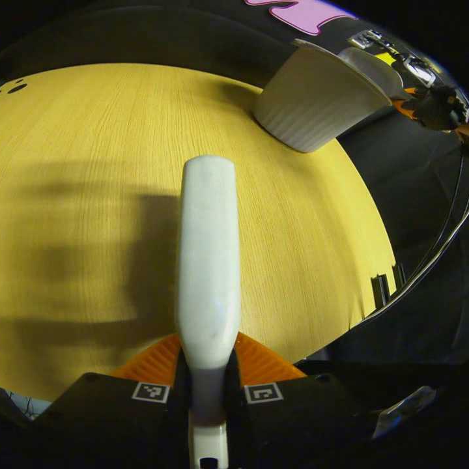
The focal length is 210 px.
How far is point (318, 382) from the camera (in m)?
0.059
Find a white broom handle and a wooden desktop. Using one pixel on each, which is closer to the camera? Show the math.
White broom handle: at (208, 254), depth: about 10.1 cm
Wooden desktop: at (53, 215), depth: about 14.8 cm
Comparison: 10.1 < 14.8
Answer: white broom handle
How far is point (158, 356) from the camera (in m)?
0.094
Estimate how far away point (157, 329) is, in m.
0.152
